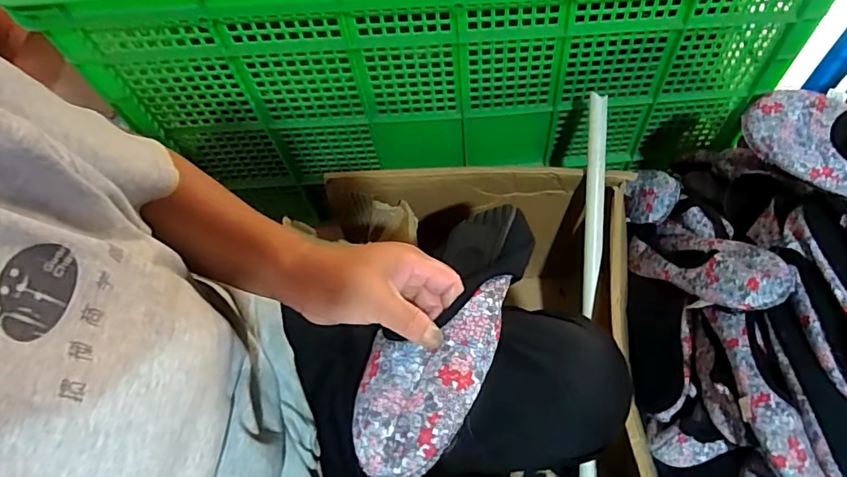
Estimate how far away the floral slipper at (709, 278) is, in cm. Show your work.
Opposite edges: (628, 256), (795, 287)
Physical span parallel to the image plane ≈ 21.7 cm
Span in pixels = √((795 - 628)² + (287 - 256)²) = 170 px
Focal length ≈ 490 px
Distance = focal length × physical span / span in pixels = 490 × 21.7 / 170 = 62.5 cm
